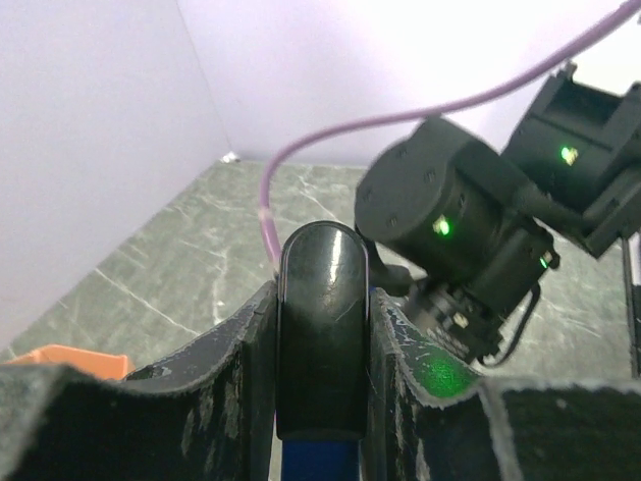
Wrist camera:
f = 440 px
> Which is farther from the spot the photo was taken from, the spot at (x=577, y=103) or the spot at (x=309, y=191)? Reply in plain English.
Between the spot at (x=309, y=191) and the spot at (x=577, y=103), the one that lies farther from the camera is the spot at (x=309, y=191).
> Please give distance of the spot at (x=433, y=267) from the spot at (x=616, y=122). Reply in plain English.
The Euclidean distance from the spot at (x=433, y=267) to the spot at (x=616, y=122) measures 4.6 in.
> Tell me the distance from the camera to the spot at (x=70, y=176). Reply in plain English.
The spot at (x=70, y=176) is at a depth of 25.5 in.
